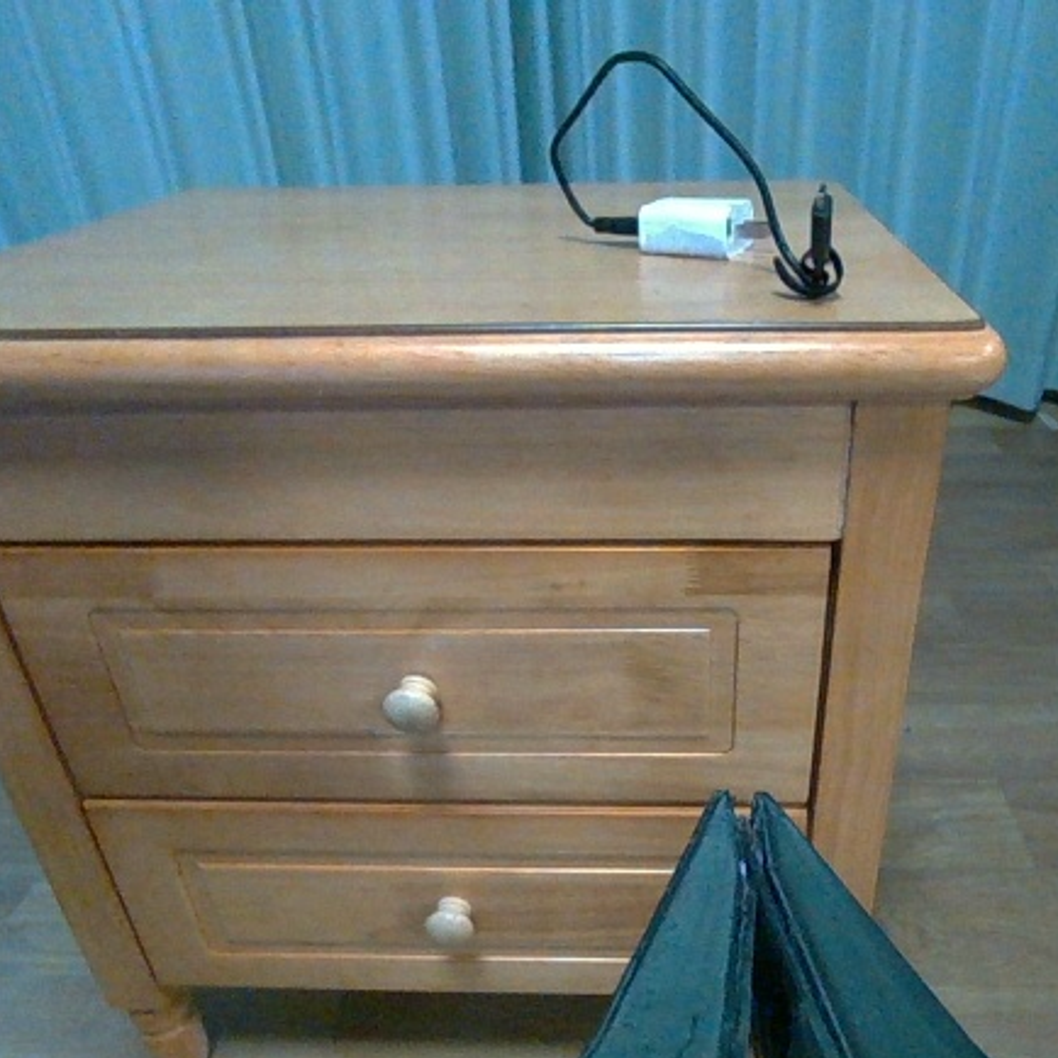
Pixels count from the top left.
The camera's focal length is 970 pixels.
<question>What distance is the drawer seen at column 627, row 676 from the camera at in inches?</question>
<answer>around 17.3 inches</answer>
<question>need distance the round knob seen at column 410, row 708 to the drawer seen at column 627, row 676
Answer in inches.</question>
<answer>around 3.8 inches</answer>
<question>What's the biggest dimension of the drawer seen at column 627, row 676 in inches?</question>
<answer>around 14.4 inches</answer>
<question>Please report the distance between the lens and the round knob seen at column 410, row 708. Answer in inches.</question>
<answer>around 16.8 inches</answer>
